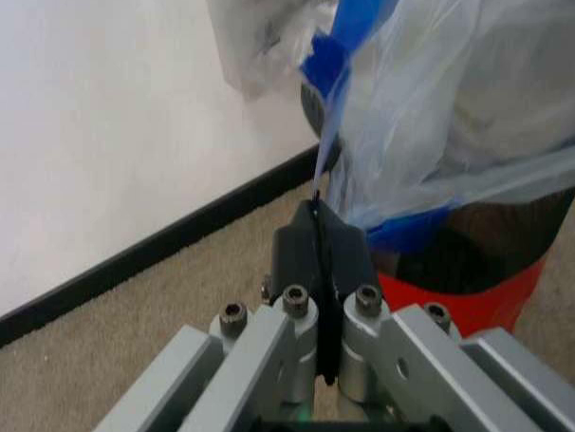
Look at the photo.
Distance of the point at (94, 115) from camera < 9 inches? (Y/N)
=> N
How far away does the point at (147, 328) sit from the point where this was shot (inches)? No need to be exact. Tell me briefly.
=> Estimated at 21 inches.
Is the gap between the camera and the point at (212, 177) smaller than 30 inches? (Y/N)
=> Y
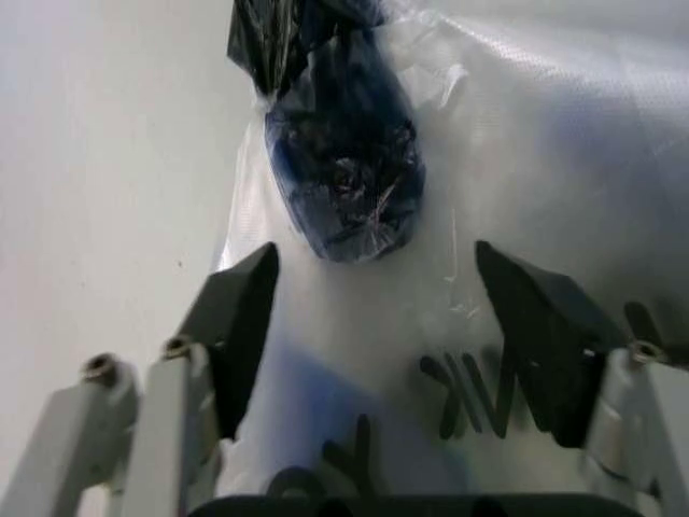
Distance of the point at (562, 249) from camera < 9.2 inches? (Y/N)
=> Y
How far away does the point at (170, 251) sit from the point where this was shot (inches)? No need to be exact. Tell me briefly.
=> Estimated at 9 inches.
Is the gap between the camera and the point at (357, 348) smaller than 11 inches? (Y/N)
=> Y
